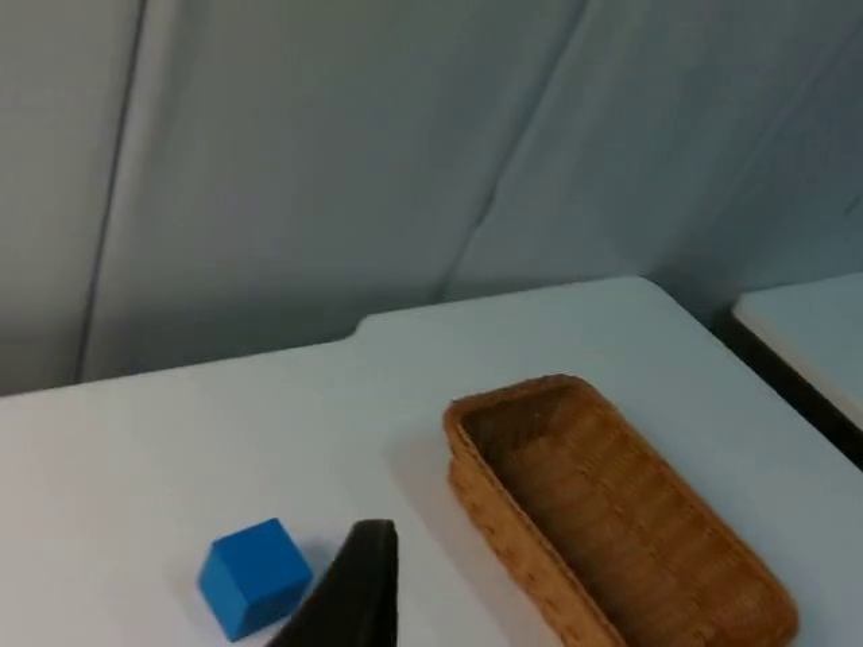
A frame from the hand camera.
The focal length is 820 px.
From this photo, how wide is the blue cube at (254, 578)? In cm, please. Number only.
7.0
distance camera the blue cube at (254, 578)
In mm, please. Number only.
535
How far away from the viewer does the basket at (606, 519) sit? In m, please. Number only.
0.755
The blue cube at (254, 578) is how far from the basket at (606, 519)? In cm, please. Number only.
35.0
